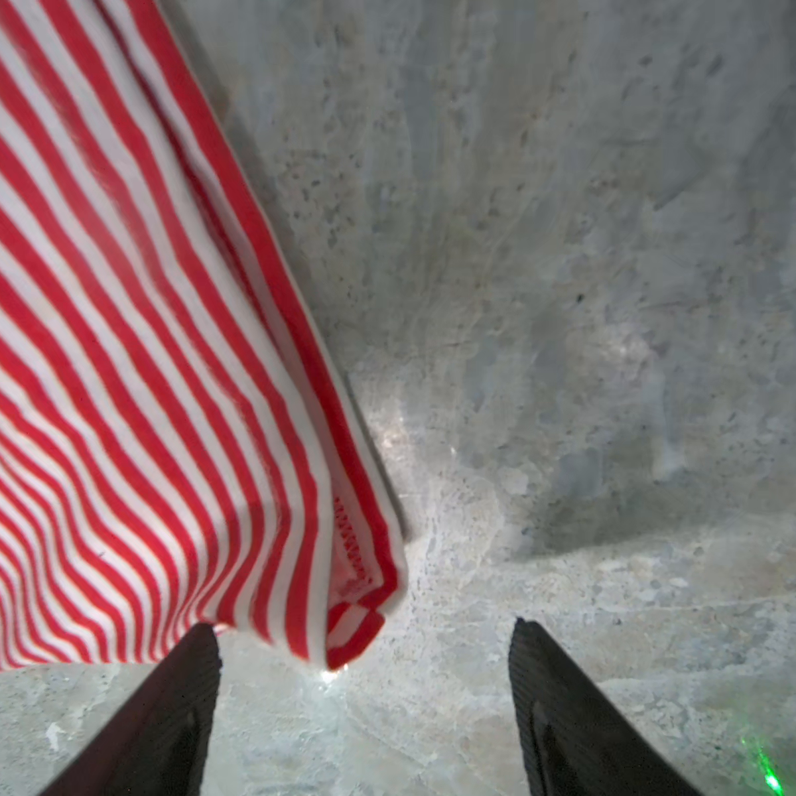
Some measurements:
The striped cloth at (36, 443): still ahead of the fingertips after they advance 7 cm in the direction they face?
No
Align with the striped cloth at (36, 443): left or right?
Left
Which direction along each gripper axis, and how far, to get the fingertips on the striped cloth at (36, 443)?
Left: 8.4 cm, up: 2.4 cm, forward: 3.8 cm
